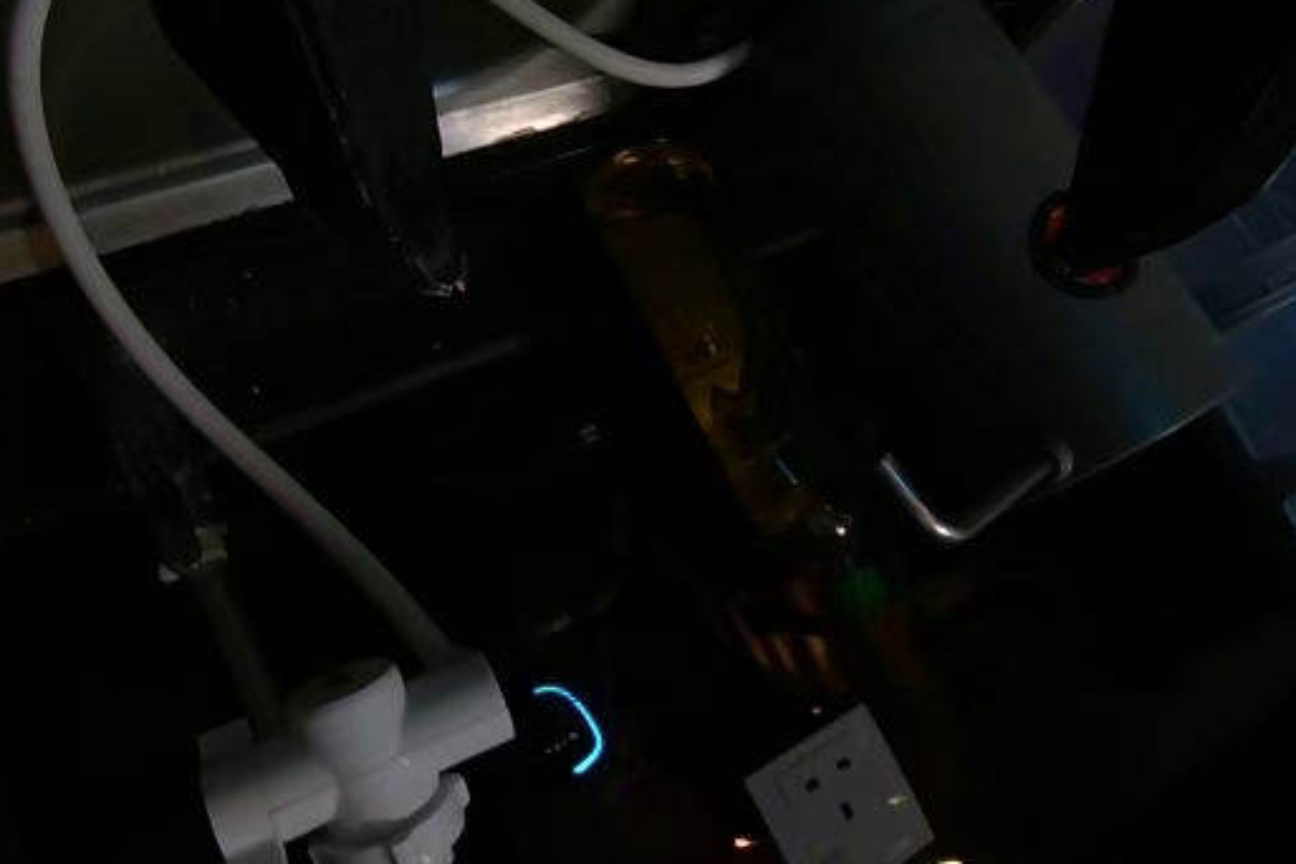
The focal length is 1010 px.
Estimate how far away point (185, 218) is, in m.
0.427
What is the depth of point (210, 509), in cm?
42.7
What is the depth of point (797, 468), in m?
0.517
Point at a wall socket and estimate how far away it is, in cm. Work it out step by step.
Pixel: (837, 804)
Opposite edges: (781, 845), (902, 781)
Span in pixels = √((902 − 781)² + (845 − 781)²) = 137 px
Physical span ≈ 7.4 cm
Distance = focal length × physical span ÷ span in pixels = 1010 × 7.4 ÷ 137 = 54.6 cm
